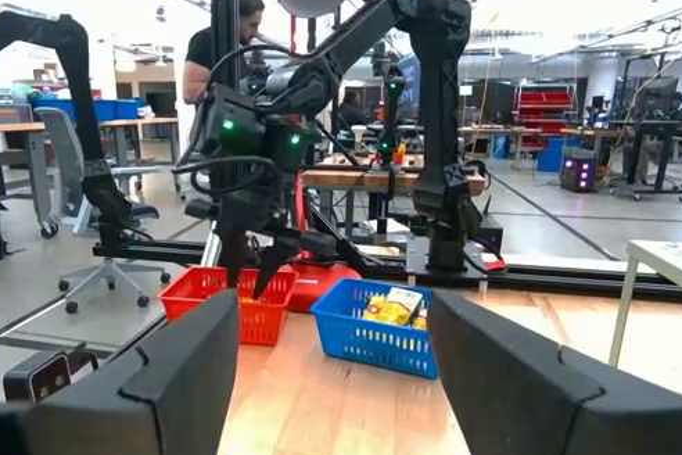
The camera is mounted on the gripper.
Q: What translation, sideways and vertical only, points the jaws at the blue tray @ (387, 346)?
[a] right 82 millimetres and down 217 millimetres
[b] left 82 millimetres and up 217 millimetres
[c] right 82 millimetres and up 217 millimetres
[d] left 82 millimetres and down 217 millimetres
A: [a]
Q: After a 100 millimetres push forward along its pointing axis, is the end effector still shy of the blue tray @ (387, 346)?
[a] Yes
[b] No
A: [a]
